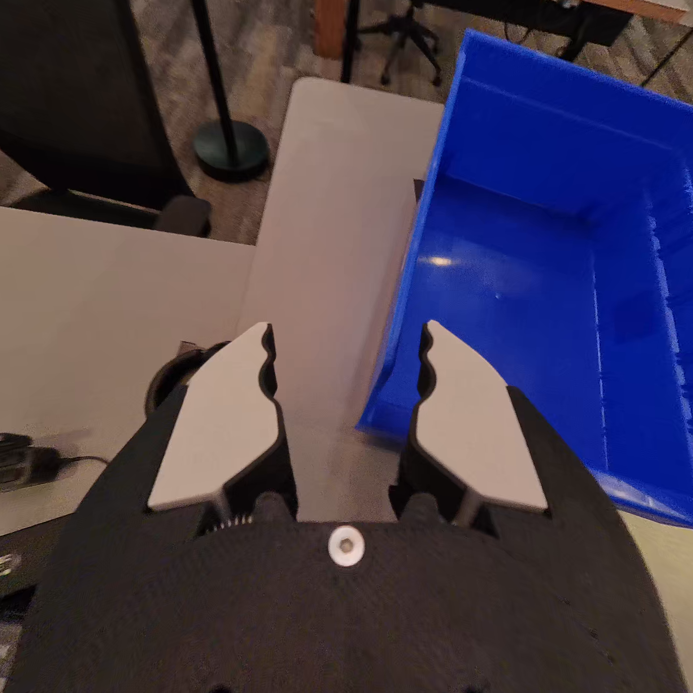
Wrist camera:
What distance is the grey desk @ column 330, row 225 from the camera at?
A: 266 mm B: 563 mm C: 125 mm D: 1192 mm
Answer:
A
Depth estimate for pixel column 104, row 346, please.
A: 1382 mm B: 822 mm C: 489 mm
Answer:
C
How far from the camera would you say pixel column 691, row 7 is?
A: 5788 mm B: 3214 mm
Answer:
B
What's the distance from my viewpoint to pixel column 484, row 188?
A: 126 mm B: 197 mm C: 81 mm D: 307 mm
Answer:
D
Please report the distance between the lens and pixel column 168, row 56.
A: 873 mm B: 1781 mm
Answer:
B
Checking: how far is pixel column 212, row 290 from my camera right now?
A: 1196 mm B: 554 mm C: 119 mm D: 257 mm
Answer:
B
